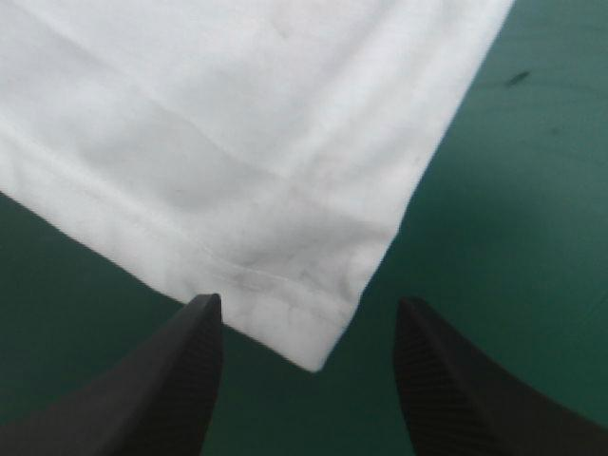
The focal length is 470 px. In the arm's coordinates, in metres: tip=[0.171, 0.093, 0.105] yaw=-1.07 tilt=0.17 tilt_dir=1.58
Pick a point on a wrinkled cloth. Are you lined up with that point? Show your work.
Wrinkled cloth: pixel (237, 147)
Where the gripper would land: (321, 280)
Error right in the image ≈ -0.027 m
Error up in the image ≈ 0.042 m
Image right, in the arm's axes = (cos(yaw), sin(yaw)) = (cos(-1.07), sin(-1.07)) = (0.480, -0.877)
Image up, in the arm's axes = (-sin(yaw), cos(yaw)) = (0.877, 0.480)
Move = error right × image right + error up × image up = -0.027 × (0.480, -0.877) + 0.042 × (0.877, 0.480) = (0.024, 0.044) m
Target = tip + move = (0.171, 0.093) + (0.024, 0.044) = (0.195, 0.137) m
Length of the move = √(0.024² + 0.044²) = 0.050 m
Lined up (within 0.02 m)? 0.050 ≥ 0.02, so no
